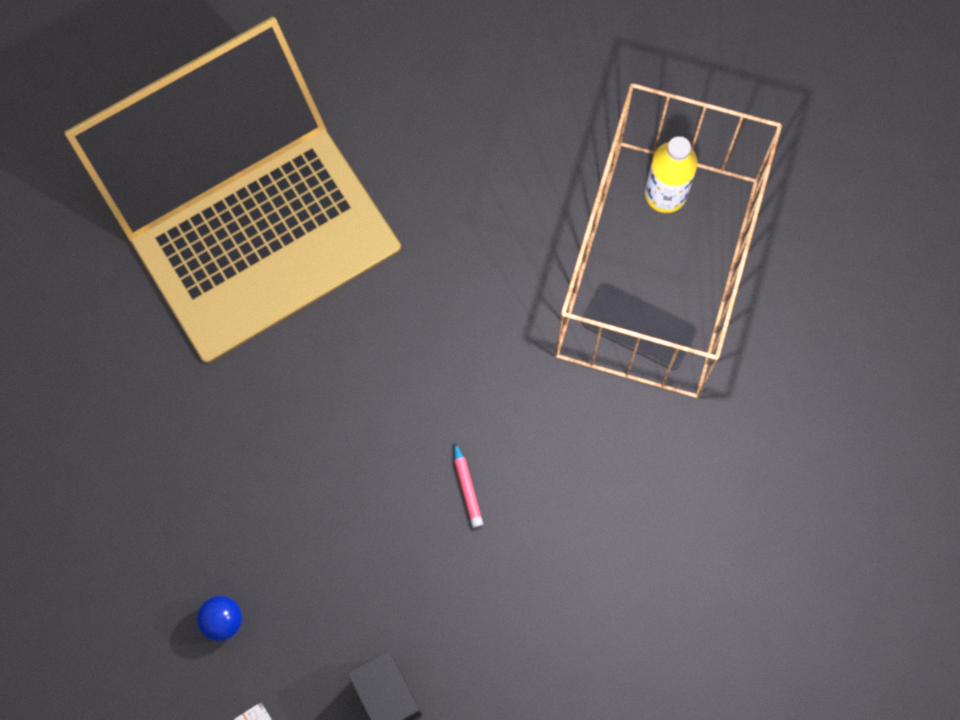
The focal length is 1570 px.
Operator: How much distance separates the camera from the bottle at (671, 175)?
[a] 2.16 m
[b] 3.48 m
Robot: [a] 2.16 m
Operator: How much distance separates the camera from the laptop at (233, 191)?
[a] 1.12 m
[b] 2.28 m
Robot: [b] 2.28 m
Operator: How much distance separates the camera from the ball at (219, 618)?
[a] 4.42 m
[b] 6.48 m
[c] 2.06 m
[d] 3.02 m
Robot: [c] 2.06 m
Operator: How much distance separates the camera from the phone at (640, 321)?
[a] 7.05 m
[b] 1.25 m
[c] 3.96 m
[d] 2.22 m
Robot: [d] 2.22 m
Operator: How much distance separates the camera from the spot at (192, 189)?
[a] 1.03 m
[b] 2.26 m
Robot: [b] 2.26 m
